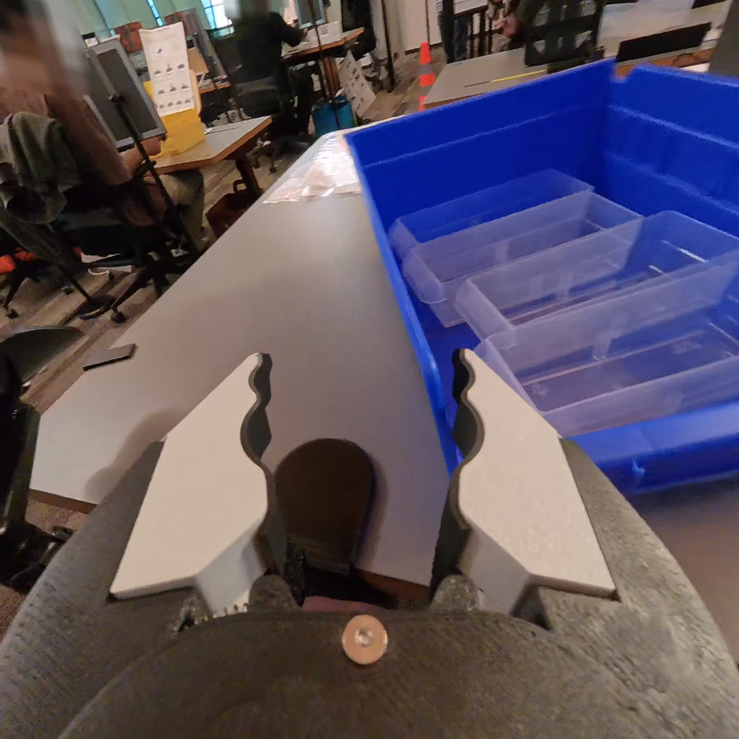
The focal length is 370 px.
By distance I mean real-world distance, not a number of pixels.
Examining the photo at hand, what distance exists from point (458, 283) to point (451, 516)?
0.191 m

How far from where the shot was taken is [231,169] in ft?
14.061

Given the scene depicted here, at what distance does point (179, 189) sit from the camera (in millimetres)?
2073

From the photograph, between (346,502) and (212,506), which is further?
(346,502)

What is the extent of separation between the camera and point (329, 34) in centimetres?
356.4

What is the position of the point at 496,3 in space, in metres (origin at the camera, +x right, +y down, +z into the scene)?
(0.769, -2.207, 2.399)

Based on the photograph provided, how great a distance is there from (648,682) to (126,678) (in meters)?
0.069

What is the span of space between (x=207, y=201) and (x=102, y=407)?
402.2 cm

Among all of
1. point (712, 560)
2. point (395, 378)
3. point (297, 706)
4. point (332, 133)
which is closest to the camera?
point (297, 706)

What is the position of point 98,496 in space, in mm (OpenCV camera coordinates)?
(-172, 82, 225)

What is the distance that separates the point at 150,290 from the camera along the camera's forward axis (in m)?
2.475

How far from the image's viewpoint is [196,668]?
0.045m

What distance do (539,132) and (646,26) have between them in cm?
184.3

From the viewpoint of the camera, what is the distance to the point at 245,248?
44.8cm

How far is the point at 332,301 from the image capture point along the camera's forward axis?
33.0 cm

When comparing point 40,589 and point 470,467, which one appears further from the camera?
point 470,467

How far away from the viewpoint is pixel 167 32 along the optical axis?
2280mm

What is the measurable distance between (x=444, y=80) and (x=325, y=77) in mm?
2745

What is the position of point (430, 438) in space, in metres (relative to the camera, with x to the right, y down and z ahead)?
(0.035, 0.041, 0.210)

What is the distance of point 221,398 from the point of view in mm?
104

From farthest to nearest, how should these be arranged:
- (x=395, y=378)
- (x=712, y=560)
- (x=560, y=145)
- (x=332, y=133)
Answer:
(x=332, y=133) → (x=560, y=145) → (x=395, y=378) → (x=712, y=560)

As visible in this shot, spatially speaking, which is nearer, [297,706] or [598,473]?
[297,706]

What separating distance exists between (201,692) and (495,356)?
0.182 m
